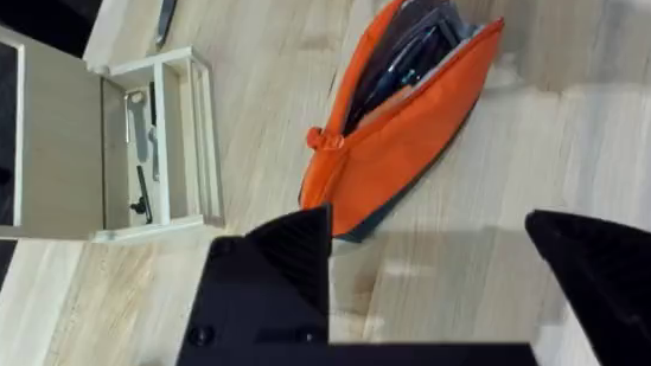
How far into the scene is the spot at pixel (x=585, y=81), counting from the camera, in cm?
38.4 cm.
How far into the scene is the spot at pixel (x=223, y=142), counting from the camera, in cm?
45.9 cm.
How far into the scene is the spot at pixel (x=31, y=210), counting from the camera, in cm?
36.3 cm.
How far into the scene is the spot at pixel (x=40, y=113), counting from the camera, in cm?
39.2 cm.
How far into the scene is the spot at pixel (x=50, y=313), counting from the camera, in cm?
46.7 cm.
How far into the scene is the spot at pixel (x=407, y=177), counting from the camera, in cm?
37.2 cm.
